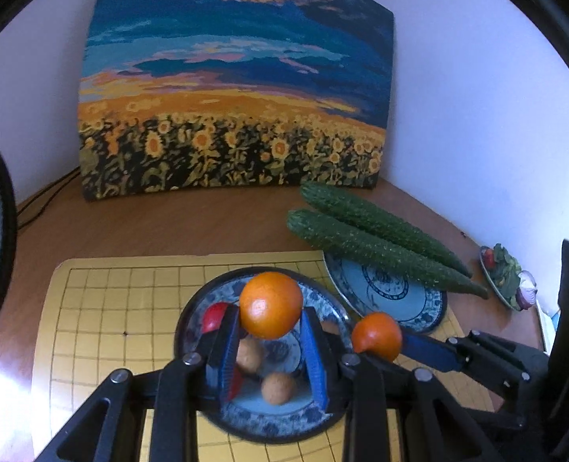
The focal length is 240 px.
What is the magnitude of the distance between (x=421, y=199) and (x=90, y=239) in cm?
60.6

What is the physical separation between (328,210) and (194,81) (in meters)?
0.230

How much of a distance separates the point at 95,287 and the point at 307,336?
0.633ft

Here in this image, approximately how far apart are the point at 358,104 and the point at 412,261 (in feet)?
0.906

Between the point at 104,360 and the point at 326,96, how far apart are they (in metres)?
0.418

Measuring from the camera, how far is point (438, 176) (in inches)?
17.49

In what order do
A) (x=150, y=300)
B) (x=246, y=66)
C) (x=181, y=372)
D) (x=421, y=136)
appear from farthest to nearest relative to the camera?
(x=421, y=136), (x=246, y=66), (x=150, y=300), (x=181, y=372)

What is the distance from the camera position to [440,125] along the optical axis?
39.1 centimetres

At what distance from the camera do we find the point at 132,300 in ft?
0.562

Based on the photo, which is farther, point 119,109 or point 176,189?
point 176,189

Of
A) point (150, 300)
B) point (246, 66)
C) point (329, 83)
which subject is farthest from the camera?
point (329, 83)

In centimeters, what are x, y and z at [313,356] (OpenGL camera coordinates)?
(1.2, -4.9, -8.5)

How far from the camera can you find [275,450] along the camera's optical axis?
0.381ft

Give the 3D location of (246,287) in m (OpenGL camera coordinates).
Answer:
(-0.019, -0.028, -0.118)

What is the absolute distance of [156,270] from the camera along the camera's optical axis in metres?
0.201

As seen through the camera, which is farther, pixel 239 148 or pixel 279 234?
pixel 239 148

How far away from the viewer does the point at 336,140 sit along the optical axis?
1.216ft

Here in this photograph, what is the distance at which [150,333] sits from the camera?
0.156 meters

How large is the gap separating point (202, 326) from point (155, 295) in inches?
2.07

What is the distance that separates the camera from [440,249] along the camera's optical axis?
0.262m

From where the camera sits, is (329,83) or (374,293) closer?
(374,293)

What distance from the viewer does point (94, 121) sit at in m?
0.205

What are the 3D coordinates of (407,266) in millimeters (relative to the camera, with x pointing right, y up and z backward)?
(130, -34, -230)
